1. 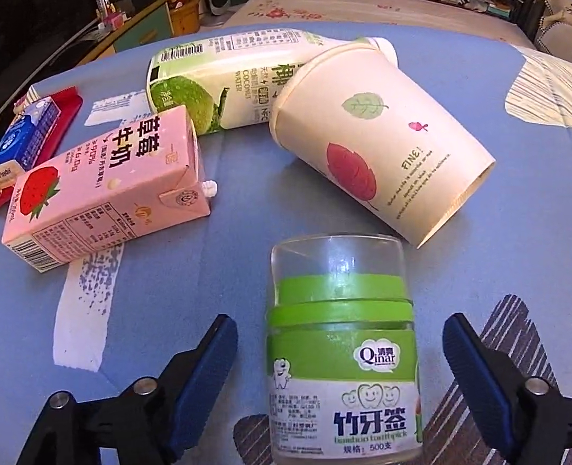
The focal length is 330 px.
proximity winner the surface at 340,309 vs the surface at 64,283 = surface at 340,309
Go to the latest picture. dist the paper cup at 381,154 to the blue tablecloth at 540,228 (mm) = 118
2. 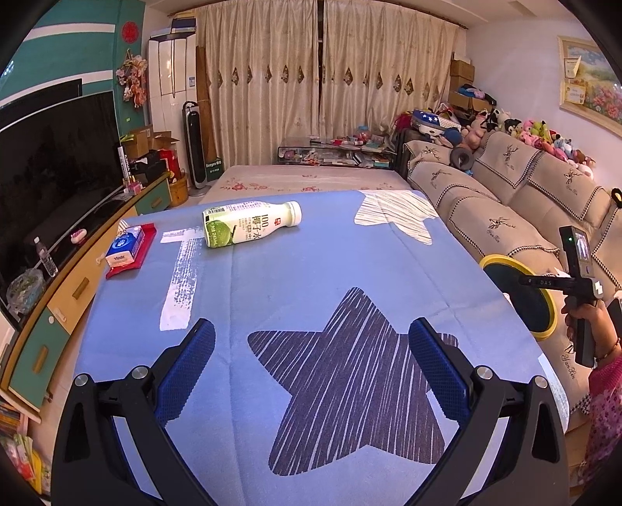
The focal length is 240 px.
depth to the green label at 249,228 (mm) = 339
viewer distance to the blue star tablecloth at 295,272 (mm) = 311
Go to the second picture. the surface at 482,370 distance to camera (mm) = 61
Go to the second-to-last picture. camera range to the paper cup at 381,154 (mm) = 117
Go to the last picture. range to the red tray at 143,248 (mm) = 331
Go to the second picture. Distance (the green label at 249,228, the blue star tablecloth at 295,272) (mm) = 97
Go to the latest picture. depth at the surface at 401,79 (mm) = 2062
